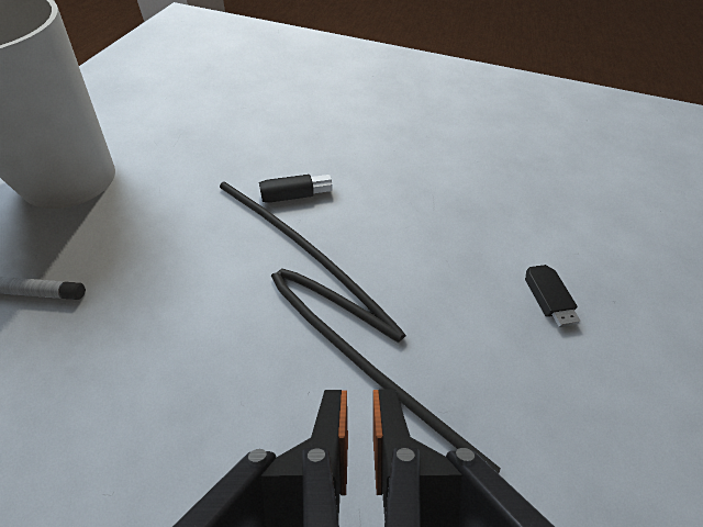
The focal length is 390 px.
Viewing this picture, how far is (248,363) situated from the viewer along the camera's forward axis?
21.6 centimetres

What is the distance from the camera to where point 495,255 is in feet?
0.901

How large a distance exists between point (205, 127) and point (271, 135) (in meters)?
0.059

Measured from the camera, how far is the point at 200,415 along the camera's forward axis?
7.82 inches

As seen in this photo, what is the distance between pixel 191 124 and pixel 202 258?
154 mm

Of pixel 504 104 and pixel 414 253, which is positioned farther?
pixel 504 104

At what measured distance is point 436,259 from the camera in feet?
0.883

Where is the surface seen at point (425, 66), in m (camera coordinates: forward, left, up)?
(0.432, -0.083, 0.220)

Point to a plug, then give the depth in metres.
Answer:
(294, 187), 0.284 metres

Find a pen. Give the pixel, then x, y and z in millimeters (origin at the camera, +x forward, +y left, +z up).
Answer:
[42,288], at (226, 181, -14)

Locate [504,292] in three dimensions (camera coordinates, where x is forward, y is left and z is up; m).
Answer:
(0.256, -0.101, -0.019)

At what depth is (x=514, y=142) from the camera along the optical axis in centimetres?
35.7

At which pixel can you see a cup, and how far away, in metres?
(46,112), 0.224 metres

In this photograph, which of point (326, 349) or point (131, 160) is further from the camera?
point (131, 160)

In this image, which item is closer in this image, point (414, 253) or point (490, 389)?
point (490, 389)

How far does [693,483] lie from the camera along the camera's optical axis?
19.4cm

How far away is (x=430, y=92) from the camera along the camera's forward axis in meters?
0.400

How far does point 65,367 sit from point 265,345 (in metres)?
0.106

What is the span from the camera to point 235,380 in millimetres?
211

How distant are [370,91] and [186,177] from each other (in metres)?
0.205
